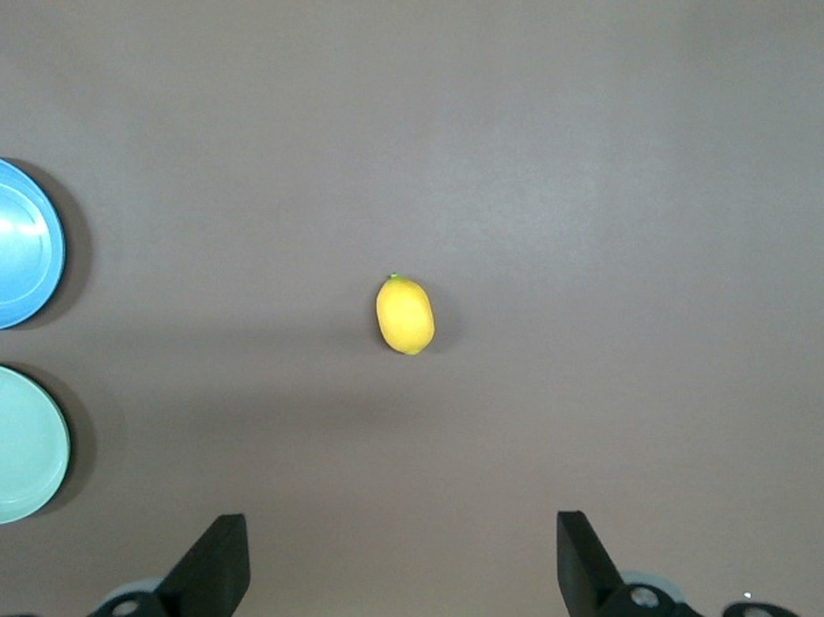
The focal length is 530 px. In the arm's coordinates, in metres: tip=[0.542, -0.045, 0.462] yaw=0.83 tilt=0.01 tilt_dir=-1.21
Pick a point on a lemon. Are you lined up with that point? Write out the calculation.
Lemon: pixel (405, 320)
Spot straight below the gripper: (427, 334)
Error right in the picture ≈ -0.023 m
Error up in the picture ≈ 0.017 m
Picture right, in the arm's axes = (cos(yaw), sin(yaw)) = (cos(0.83), sin(0.83)) = (0.675, 0.738)
Picture up, in the arm's axes = (-sin(yaw), cos(yaw)) = (-0.738, 0.675)
Move = error right × picture right + error up × picture up = -0.023 × (0.675, 0.738) + 0.017 × (-0.738, 0.675) = (-0.028, -0.005) m
Target = tip + move = (0.542, -0.045) + (-0.028, -0.005) = (0.514, -0.050) m
Distance to move = √((-0.028)² + (-0.005)²) = 0.028 m
Lined up (within 0.02 m)? 0.028 ≥ 0.02, so no
